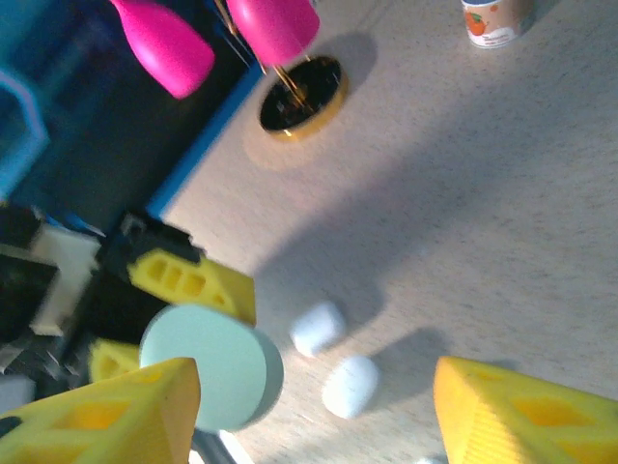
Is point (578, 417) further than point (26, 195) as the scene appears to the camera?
No

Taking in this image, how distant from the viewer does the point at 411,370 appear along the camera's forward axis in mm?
350

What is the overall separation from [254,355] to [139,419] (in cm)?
7.7

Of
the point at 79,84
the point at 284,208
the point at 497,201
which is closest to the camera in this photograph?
the point at 497,201

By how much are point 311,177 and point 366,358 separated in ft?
0.88

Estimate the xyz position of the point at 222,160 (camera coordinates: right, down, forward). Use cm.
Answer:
(-15.2, -13.0, 65.6)

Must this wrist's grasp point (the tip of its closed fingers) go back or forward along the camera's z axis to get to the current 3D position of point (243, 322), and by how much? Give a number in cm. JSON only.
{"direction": "forward", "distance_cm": 6.9}

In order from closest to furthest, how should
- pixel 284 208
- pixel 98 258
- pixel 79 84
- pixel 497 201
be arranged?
pixel 98 258
pixel 497 201
pixel 284 208
pixel 79 84

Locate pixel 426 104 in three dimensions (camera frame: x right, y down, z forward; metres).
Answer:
(0.147, -0.166, 0.476)

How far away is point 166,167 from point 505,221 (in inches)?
23.87

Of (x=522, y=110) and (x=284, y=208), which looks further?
(x=284, y=208)

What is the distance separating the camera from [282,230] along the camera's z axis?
51.1 cm

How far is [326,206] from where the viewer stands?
49.0cm

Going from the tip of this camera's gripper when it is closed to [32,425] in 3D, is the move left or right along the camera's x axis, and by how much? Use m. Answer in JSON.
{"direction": "left", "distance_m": 0.047}

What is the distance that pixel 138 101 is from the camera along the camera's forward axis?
652 mm

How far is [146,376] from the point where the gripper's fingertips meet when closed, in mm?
39

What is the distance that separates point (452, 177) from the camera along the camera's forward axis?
1.357 feet

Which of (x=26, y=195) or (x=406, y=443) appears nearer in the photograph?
(x=406, y=443)

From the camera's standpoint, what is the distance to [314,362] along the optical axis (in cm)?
40.4

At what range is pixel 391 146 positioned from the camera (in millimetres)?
476

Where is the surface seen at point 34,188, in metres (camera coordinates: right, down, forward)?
(-0.440, -0.075, 0.595)

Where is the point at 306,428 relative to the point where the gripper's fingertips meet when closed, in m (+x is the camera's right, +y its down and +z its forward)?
(-0.005, 0.158, 0.283)

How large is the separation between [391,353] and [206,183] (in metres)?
0.44

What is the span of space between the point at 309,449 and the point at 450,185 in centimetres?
30.8

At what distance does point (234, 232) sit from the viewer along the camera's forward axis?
560 mm

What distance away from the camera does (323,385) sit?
387 mm

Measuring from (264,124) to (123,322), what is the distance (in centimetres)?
46.1
